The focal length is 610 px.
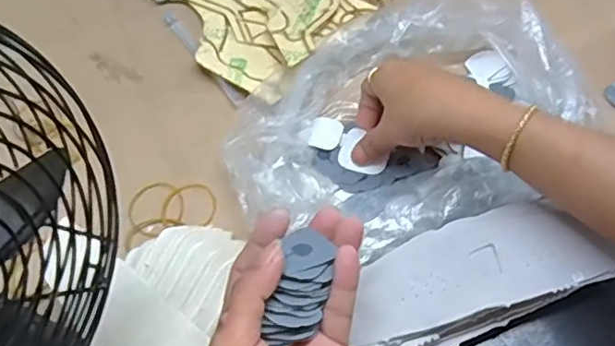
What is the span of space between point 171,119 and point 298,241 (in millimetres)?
235

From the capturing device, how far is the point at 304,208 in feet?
1.438

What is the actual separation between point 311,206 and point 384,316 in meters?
0.107

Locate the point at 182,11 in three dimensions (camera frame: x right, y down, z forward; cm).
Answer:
(-11.7, -15.2, 59.5)

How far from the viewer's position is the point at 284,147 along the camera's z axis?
0.472 meters

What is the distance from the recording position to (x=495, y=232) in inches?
15.66

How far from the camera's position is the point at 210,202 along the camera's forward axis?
1.584 ft

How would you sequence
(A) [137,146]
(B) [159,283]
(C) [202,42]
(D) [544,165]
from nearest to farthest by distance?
(D) [544,165] → (B) [159,283] → (A) [137,146] → (C) [202,42]

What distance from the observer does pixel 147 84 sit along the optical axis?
549 mm

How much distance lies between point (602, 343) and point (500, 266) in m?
0.090

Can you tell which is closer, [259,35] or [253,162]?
[253,162]

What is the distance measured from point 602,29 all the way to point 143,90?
435 mm

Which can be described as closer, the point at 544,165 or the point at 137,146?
the point at 544,165

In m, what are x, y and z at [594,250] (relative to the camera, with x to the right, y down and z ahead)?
(0.190, 0.051, 0.392)

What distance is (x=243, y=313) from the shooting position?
29.6 centimetres

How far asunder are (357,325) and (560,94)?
0.253 meters

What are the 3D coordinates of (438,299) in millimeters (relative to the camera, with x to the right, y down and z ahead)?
(81, 78, 372)

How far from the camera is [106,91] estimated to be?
54.2cm

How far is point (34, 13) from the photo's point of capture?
0.594 m

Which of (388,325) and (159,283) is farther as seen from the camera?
(159,283)

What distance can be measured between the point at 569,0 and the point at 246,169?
1.237 feet

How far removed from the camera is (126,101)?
537 mm

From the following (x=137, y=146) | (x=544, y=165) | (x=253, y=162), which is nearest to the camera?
(x=544, y=165)
